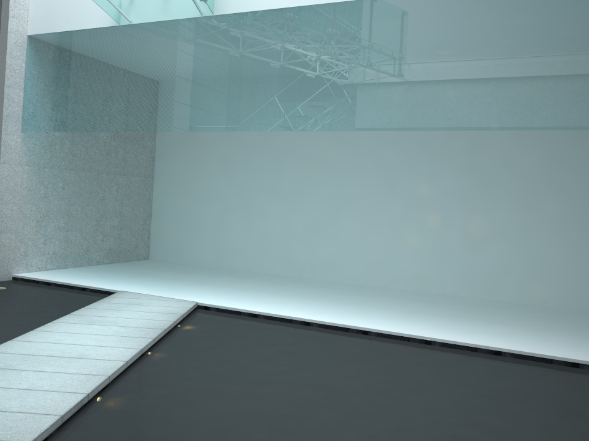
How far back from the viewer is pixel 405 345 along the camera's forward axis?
4188 millimetres

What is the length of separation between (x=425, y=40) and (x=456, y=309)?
8.77ft

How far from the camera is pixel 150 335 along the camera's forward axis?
3.83 metres

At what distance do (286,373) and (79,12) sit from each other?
4.48 metres

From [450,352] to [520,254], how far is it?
8.29 feet

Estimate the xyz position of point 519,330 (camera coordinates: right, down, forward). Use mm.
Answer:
(1879, 917, 4670)

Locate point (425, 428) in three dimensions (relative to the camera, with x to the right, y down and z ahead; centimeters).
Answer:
(61, 97, 264)

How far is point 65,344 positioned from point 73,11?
12.6ft

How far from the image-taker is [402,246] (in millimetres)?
6639

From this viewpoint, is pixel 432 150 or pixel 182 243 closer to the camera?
pixel 432 150

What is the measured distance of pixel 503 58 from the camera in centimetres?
400

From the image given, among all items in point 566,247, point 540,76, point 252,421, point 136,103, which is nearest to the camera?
point 252,421

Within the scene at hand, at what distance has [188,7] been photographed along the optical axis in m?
5.14

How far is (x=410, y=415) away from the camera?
278 cm

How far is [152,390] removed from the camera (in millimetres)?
2936

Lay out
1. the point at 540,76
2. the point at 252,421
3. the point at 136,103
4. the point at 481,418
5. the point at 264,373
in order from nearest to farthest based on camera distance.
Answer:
the point at 252,421 → the point at 481,418 → the point at 264,373 → the point at 540,76 → the point at 136,103

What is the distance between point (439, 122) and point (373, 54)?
2.57 feet

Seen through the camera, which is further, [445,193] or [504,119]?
[445,193]

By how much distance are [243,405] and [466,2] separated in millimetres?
3270

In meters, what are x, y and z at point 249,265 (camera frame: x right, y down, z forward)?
(-0.61, 0.61, 7.51)

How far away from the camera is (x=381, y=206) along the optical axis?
22.1 ft

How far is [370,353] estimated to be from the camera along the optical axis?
389 centimetres

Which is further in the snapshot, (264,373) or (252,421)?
(264,373)
